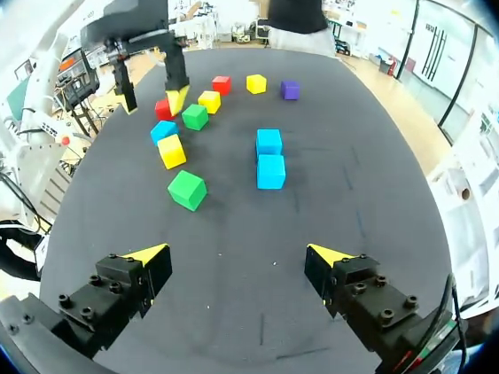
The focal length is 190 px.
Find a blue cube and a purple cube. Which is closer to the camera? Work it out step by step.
Blue cube: at (271, 174), depth ≈ 20.6 cm
Purple cube: at (289, 88), depth ≈ 32.4 cm
Depths: 20.6 < 32.4
Answer: blue cube
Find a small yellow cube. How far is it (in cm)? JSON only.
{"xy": [171, 150], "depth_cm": 22.5}
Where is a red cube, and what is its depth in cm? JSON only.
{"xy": [220, 83], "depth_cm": 33.3}
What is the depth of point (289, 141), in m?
0.277
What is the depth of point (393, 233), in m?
0.187
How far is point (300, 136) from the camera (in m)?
0.283
